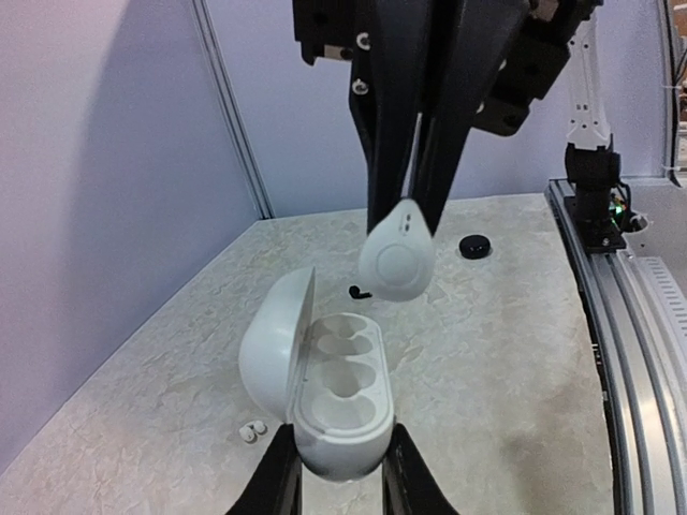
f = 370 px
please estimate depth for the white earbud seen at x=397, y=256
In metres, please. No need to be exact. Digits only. 0.07
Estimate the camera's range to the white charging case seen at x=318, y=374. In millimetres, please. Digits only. 90
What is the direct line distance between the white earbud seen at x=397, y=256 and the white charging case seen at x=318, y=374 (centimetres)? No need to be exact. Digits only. 4
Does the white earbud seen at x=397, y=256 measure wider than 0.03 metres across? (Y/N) N
